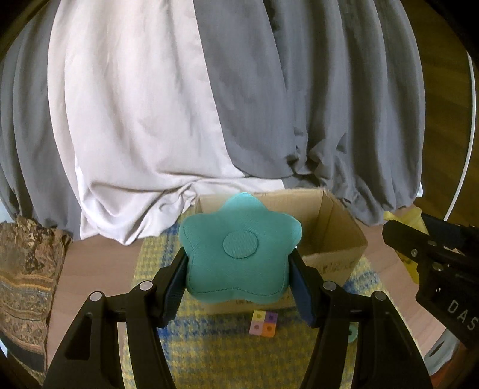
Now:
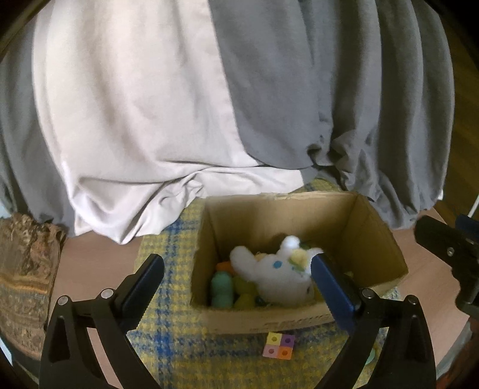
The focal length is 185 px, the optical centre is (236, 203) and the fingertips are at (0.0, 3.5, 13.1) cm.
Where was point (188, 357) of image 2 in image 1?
[183, 337]
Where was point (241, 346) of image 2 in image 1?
[230, 325]
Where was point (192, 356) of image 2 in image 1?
[186, 336]
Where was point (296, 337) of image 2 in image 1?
[279, 316]
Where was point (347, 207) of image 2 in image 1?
[315, 201]
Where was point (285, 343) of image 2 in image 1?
[269, 320]
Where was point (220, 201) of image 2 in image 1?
[209, 198]
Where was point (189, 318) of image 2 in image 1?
[184, 302]
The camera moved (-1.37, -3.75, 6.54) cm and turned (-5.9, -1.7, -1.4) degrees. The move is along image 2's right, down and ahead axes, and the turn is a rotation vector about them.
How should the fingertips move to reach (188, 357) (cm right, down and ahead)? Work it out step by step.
Match in image 1: (183, 337)
Lens distortion: too large to triangulate
Depth: about 19.8 cm
Right of the camera: about -7.3 cm
Down from the camera: about 23.4 cm
Offset = (right, down, depth) - fingertips = (-7.3, 23.4, 19.8) - (0.0, 3.5, 13.1) = (-7.3, 19.9, 6.7) cm
Between the fingers? no
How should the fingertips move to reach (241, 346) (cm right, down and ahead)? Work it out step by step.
Match in image 1: (230, 325)
Lens distortion: too large to triangulate
Depth: about 21.3 cm
Right of the camera: about 0.8 cm
Down from the camera: about 21.4 cm
Offset = (right, down, depth) - fingertips = (0.8, 21.4, 21.3) - (0.0, 3.5, 13.1) = (0.8, 17.9, 8.2) cm
Between the fingers? no
